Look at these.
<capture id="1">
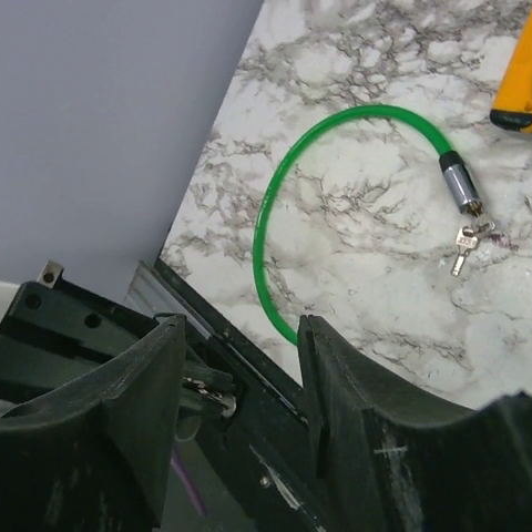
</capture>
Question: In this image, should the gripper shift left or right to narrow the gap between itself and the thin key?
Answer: right

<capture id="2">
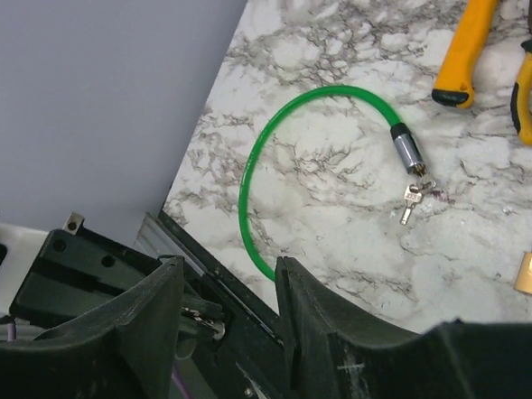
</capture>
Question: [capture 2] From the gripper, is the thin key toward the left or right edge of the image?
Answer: right

